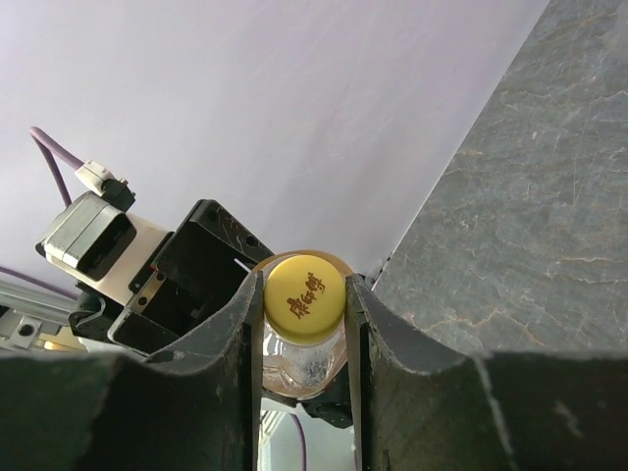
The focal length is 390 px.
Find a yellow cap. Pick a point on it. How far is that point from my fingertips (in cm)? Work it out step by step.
Where the fingertips would meet: pixel (306, 282), depth ≈ 14.9 cm
Yellow cap: pixel (304, 289), depth ≈ 13.4 cm
Forward = object depth - fingertip depth = 13.4 - 14.9 = -1.5 cm
Right of the fingertips ≈ -0.1 cm
Down from the fingertips ≈ 0.1 cm
Distance = √(forward² + right² + down²) = √((-1.5)² + (-0.1)² + 0.1²) = 1.5 cm
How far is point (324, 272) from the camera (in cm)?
13.6
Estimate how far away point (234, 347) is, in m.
0.082
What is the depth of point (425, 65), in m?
0.663
